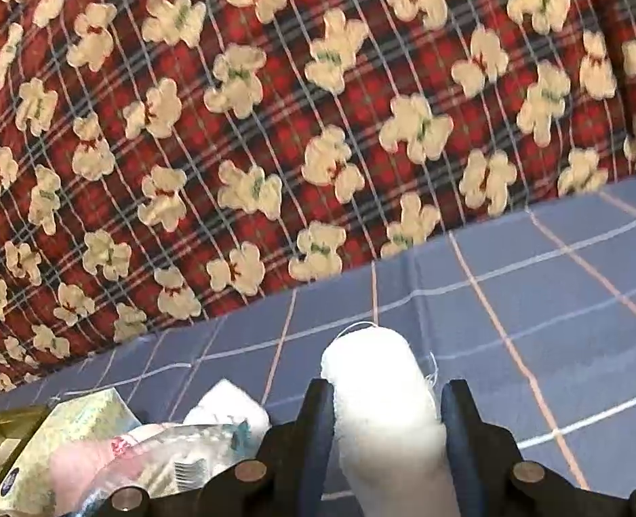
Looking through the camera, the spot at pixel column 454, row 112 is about 38.9 cm away.
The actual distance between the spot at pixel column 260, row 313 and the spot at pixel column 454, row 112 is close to 29.2 cm.
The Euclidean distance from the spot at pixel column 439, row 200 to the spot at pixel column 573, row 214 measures 14.5 cm.
